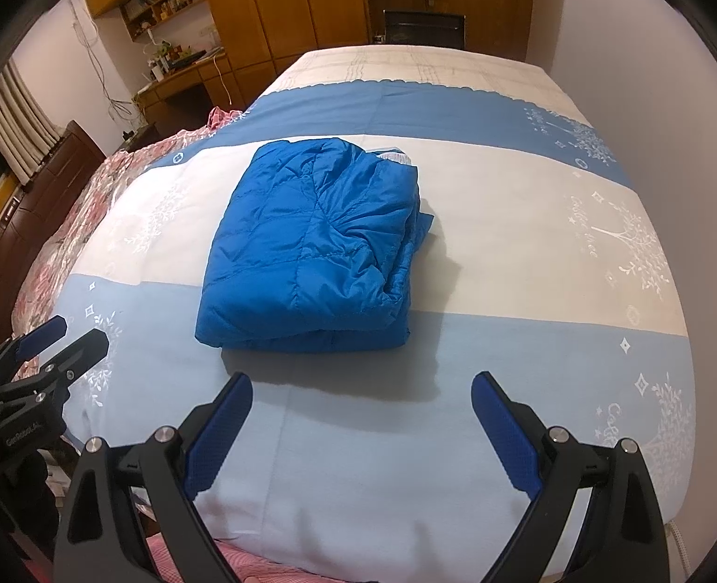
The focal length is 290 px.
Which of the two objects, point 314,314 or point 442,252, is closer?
point 314,314

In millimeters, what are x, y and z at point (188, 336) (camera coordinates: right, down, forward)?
(-232, 59, 343)

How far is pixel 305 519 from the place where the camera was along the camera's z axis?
230 mm

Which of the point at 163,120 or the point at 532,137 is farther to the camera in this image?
the point at 163,120

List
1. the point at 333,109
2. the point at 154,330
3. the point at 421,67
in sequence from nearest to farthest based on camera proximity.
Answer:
1. the point at 154,330
2. the point at 333,109
3. the point at 421,67

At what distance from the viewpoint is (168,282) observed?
0.394 metres

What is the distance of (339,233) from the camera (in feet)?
0.959

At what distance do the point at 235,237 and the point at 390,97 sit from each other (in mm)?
531

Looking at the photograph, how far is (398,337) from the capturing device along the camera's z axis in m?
0.285

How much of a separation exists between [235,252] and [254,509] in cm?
29.2

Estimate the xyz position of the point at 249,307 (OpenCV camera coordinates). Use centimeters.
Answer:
(-10.5, 1.4, 26.6)

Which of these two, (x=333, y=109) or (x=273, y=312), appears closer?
(x=273, y=312)

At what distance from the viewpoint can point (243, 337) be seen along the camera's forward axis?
28.9 cm

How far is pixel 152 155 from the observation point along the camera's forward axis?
129.8 cm

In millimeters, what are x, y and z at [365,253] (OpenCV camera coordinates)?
(6, -35, 269)

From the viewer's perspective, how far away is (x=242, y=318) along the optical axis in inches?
10.70

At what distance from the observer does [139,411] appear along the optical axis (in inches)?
11.73

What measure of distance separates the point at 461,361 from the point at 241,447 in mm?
265

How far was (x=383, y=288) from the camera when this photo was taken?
0.266 metres

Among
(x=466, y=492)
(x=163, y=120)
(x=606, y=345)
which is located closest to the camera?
(x=466, y=492)

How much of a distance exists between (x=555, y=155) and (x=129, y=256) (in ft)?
2.975

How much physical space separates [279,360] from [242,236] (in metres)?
0.152

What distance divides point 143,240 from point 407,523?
0.642m
